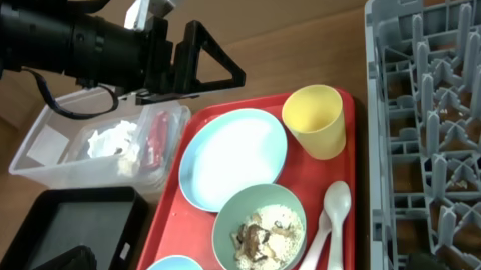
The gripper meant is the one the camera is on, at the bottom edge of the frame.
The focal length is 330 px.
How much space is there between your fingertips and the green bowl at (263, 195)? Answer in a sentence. The distance from the fingertips to the green bowl is 33.6 centimeters.
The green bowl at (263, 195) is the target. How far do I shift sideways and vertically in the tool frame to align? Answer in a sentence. It's 1.6 centimeters to the right and 16.8 centimeters down in the gripper's frame.
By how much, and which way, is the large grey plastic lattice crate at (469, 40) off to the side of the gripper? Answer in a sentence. Centering the tool tip on the large grey plastic lattice crate calls for a sideways translation of 24.7 centimeters to the right.
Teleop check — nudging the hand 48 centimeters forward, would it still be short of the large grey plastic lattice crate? no
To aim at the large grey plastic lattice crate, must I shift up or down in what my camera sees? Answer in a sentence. Pointing the TCP at the large grey plastic lattice crate means moving it in the image up.
